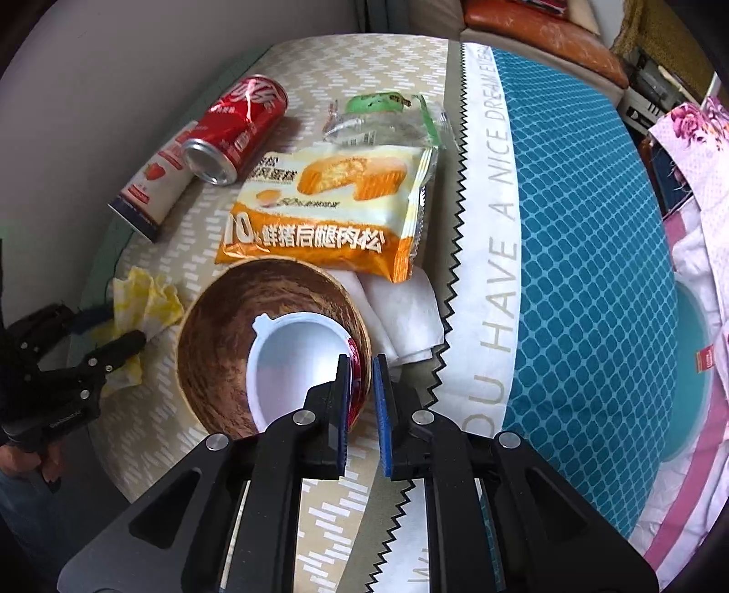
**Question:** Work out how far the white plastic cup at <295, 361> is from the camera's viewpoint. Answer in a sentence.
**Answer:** The white plastic cup at <295, 361> sits 12.3 centimetres from the camera.

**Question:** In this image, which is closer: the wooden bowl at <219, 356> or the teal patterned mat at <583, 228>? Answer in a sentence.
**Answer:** Out of the wooden bowl at <219, 356> and the teal patterned mat at <583, 228>, closest to the camera is the wooden bowl.

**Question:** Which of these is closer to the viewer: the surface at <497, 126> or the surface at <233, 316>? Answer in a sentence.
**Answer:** Comparing the surface at <497, 126> with the surface at <233, 316>, the nearer to the camera is the surface at <233, 316>.

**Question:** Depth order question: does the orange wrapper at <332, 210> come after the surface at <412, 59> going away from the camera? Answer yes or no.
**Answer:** no

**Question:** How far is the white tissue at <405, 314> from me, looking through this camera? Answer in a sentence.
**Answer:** The distance from the camera to the white tissue at <405, 314> is 14.5 centimetres.

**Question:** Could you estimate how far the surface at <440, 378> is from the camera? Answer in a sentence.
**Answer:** The camera sees the surface at <440, 378> at a depth of 13.7 centimetres.

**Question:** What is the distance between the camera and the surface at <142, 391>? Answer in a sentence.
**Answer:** The distance from the camera to the surface at <142, 391> is 15.7 centimetres.

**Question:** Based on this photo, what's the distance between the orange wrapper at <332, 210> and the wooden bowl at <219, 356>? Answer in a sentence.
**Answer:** The estimated distance from the wooden bowl at <219, 356> to the orange wrapper at <332, 210> is 9.9 centimetres.

